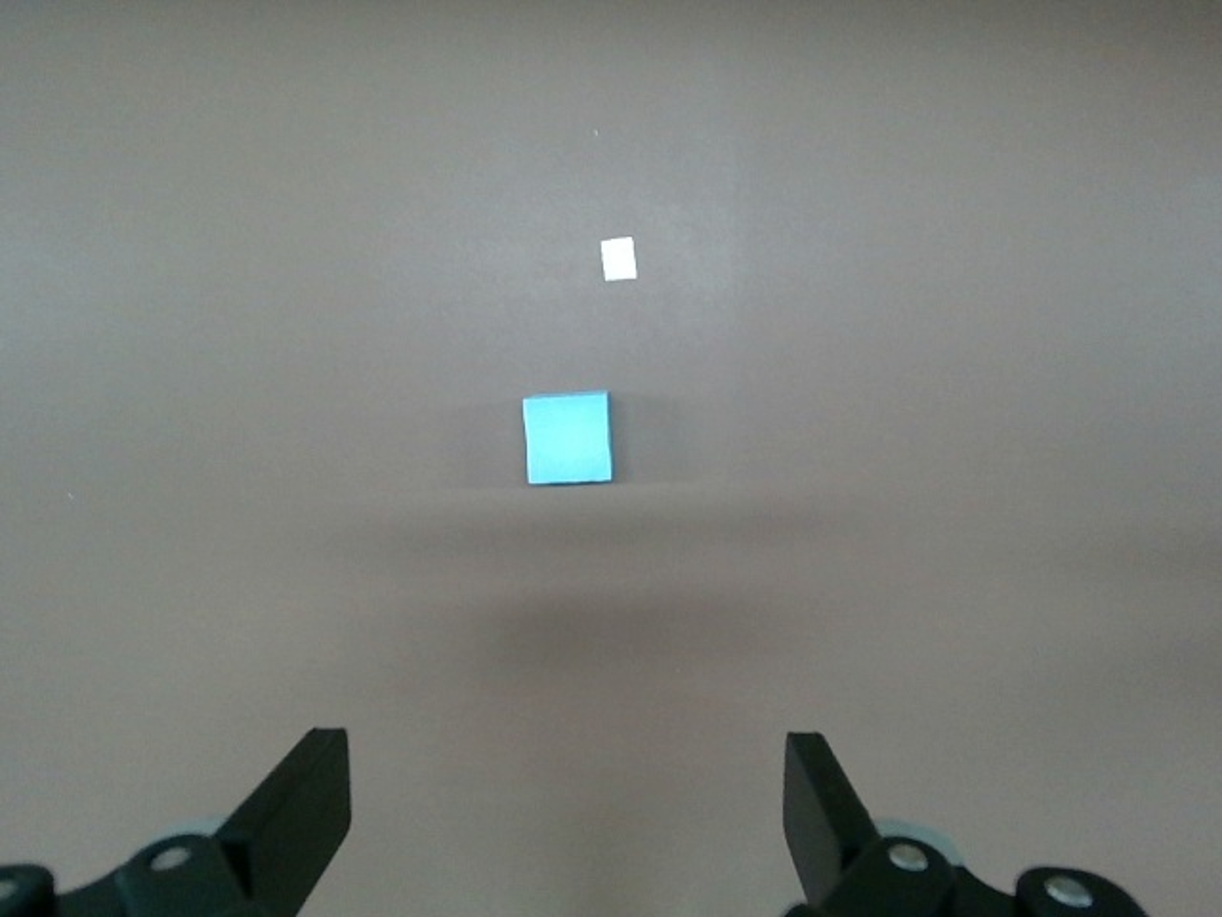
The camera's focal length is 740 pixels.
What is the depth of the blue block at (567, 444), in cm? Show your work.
Actual size ~ 6.7 cm
Opposite edges: (565, 393), (570, 485)
Apparent size = sqrt((570 - 565)**2 + (485 - 393)**2) = 92 px
Distance from the camera = focal length * actual size / apparent size = 740 * 6.7 / 92 = 53.9 cm
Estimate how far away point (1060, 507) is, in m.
0.582
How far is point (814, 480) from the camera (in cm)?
58.0
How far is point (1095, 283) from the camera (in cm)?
55.3
